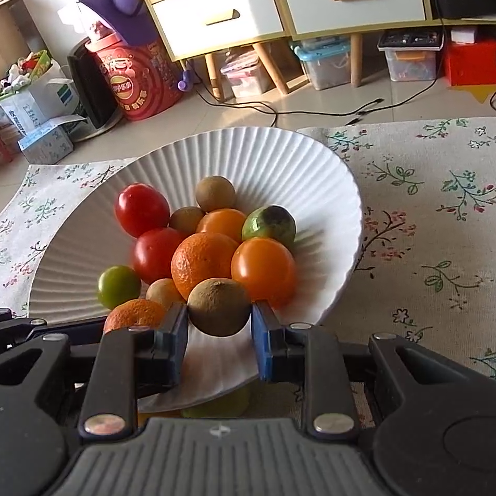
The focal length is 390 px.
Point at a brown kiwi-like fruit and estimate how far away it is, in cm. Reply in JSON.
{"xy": [214, 193], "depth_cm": 24.6}
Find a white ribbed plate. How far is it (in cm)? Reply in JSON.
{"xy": [286, 169], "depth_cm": 24.3}
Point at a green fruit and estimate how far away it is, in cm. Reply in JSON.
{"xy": [118, 284], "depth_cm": 21.7}
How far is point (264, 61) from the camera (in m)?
1.074
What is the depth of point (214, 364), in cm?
16.1
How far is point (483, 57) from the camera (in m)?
0.780
